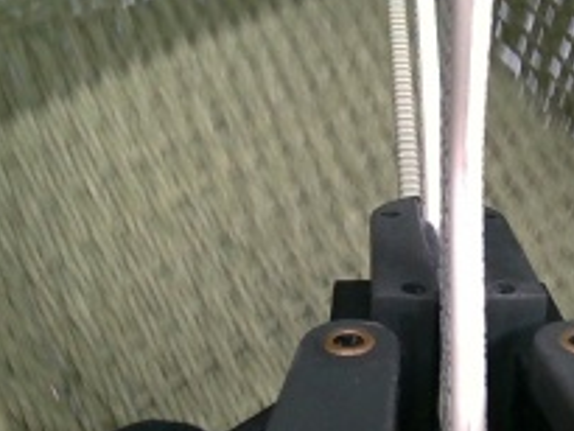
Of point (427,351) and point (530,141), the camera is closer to point (427,351).
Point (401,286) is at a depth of 0.09 m.
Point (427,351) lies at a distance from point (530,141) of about 0.22 m.
